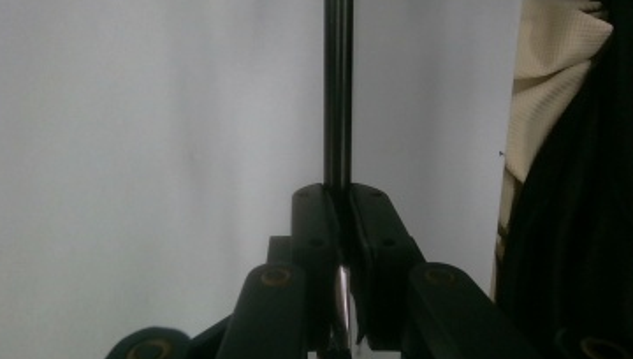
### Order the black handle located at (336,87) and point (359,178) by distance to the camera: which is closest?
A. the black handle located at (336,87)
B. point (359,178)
A

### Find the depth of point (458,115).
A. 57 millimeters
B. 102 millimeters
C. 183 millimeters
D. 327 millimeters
C

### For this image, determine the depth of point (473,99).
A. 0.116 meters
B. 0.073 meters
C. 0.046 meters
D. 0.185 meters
D

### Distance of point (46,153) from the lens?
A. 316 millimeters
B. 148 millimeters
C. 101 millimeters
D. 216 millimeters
B

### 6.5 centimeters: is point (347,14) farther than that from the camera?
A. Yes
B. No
A

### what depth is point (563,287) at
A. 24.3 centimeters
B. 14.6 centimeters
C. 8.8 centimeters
A

